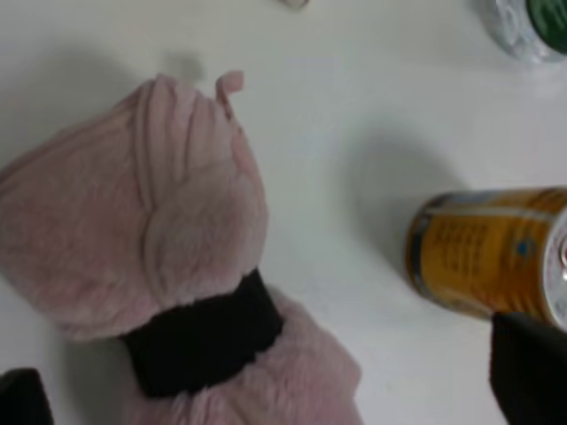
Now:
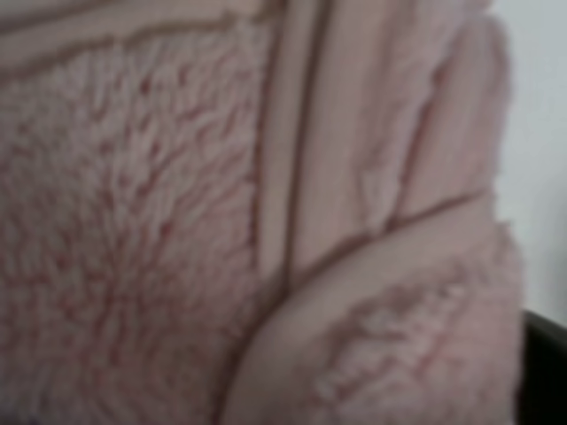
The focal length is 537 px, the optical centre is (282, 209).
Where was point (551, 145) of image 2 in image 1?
[315, 128]
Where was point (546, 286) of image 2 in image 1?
[340, 198]
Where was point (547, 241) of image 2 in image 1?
[332, 175]
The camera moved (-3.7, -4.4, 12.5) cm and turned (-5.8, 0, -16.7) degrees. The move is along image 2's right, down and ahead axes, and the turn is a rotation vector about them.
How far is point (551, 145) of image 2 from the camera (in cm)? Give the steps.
Same point in image 1: (315, 128)
Lens distortion: small
With the camera's turn undone = (315, 128) rotated by (5.8, 0, 16.7) degrees = (346, 85)
Parallax in x = 346 − 551 = -205 px
Pixels from centre = 346 − 282 = 64 px
Depth = (focal length × move right − pixels from centre × move ahead) ÷ parallax = (537 × (-3.7) − 64 × 12.5) ÷ (-205) = (-1986.9 − 800) ÷ (-205) = -2786.9 ÷ (-205) = 13.6 cm
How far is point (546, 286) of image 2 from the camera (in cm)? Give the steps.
Same point in image 1: (340, 198)
Lens distortion: small
With the camera's turn undone = (340, 198) rotated by (5.8, 0, 16.7) degrees = (349, 161)
Parallax in x = 349 − 546 = -197 px
Pixels from centre = 349 − 282 = 67 px
Depth = (focal length × move right − pixels from centre × move ahead) ÷ parallax = (537 × (-3.7) − 67 × 12.5) ÷ (-197) = (-1986.9 − 837.5) ÷ (-197) = -2824.4 ÷ (-197) = 14.3 cm
